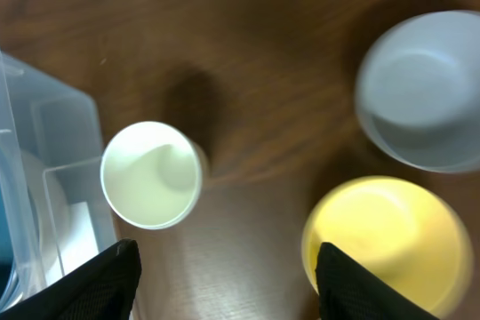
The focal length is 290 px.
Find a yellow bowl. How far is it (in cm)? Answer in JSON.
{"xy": [388, 221], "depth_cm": 26.5}
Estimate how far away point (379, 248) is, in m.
0.27
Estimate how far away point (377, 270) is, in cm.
26.8
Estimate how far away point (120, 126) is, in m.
0.30
